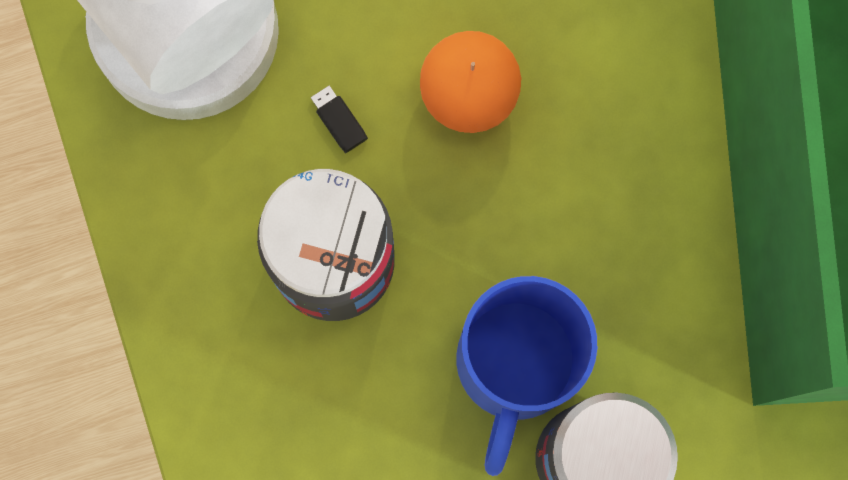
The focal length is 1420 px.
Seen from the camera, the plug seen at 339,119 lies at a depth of 899 millimetres.
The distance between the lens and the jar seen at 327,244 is 781 millimetres.
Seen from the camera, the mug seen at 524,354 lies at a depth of 878 millimetres.
